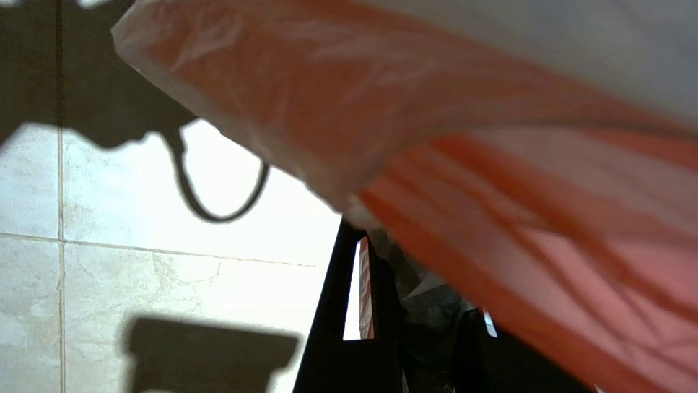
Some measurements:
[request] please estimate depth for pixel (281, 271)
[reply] About 0.421 metres from the camera.
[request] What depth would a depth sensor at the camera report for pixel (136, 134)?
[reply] 0.350 metres or so.
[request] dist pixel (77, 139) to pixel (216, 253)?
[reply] Roughly 0.134 metres in a straight line.
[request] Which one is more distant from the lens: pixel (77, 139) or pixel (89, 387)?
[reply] pixel (89, 387)
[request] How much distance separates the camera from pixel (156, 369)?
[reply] It's 0.446 metres away.
